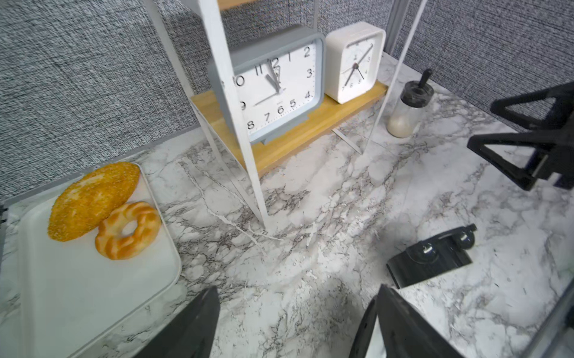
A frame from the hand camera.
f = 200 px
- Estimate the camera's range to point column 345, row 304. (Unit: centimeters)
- 31.6 centimetres
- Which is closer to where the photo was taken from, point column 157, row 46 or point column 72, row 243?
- point column 72, row 243
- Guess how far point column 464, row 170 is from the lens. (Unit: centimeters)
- 45.0 centimetres
